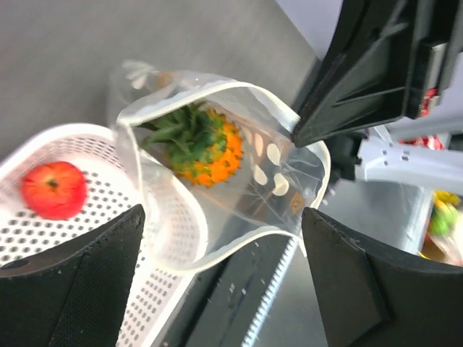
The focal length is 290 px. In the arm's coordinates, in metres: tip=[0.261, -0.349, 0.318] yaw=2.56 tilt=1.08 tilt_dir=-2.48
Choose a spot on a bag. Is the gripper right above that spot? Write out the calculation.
Bag: at (198, 223)
Where the gripper would land: (119, 207)
Offset right in the picture: about 0.086 m
Offset up in the picture: about -0.020 m
Picture right, in the arm's axes = (cos(yaw), sin(yaw)) = (cos(2.56), sin(2.56)) = (-0.836, 0.549)
Picture up, in the arm's axes = (-sin(yaw), cos(yaw)) = (-0.549, -0.836)
Move = offset right * picture right + offset up * picture up = 0.086 * (-0.836, 0.549) + (-0.020) * (-0.549, -0.836) = (-0.061, 0.064) m
New position = tip + move = (0.261, -0.349) + (-0.061, 0.064) = (0.200, -0.285) m
Length of the move = sqrt((-0.061)^2 + 0.064^2) = 0.088 m
Lined up (within 0.02 m)? 0.088 >= 0.02, so no
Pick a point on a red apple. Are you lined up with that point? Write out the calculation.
Red apple: at (53, 187)
Where the gripper would land: (119, 207)
Offset right in the picture: about -0.081 m
Offset up in the picture: about 0.022 m
Picture right, in the arm's axes = (cos(yaw), sin(yaw)) = (cos(2.56), sin(2.56)) = (-0.836, 0.549)
Picture up, in the arm's axes = (-sin(yaw), cos(yaw)) = (-0.549, -0.836)
Move = offset right * picture right + offset up * picture up = -0.081 * (-0.836, 0.549) + 0.022 * (-0.549, -0.836) = (0.056, -0.063) m
New position = tip + move = (0.261, -0.349) + (0.056, -0.063) = (0.317, -0.412) m
Length of the move = sqrt(0.056^2 + (-0.063)^2) = 0.084 m
Lined up (within 0.02 m)? 0.084 >= 0.02, so no
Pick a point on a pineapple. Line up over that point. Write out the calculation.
Pineapple: at (203, 142)
Where the gripper would land: (119, 207)
Offset right in the picture: about 0.065 m
Offset up in the picture: about 0.075 m
Picture right, in the arm's axes = (cos(yaw), sin(yaw)) = (cos(2.56), sin(2.56)) = (-0.836, 0.549)
Picture up, in the arm's axes = (-sin(yaw), cos(yaw)) = (-0.549, -0.836)
Move = offset right * picture right + offset up * picture up = 0.065 * (-0.836, 0.549) + 0.075 * (-0.549, -0.836) = (-0.096, -0.027) m
New position = tip + move = (0.261, -0.349) + (-0.096, -0.027) = (0.165, -0.376) m
Length of the move = sqrt((-0.096)^2 + (-0.027)^2) = 0.100 m
Lined up before moving (within 0.02 m)? 0.100 >= 0.02, so no
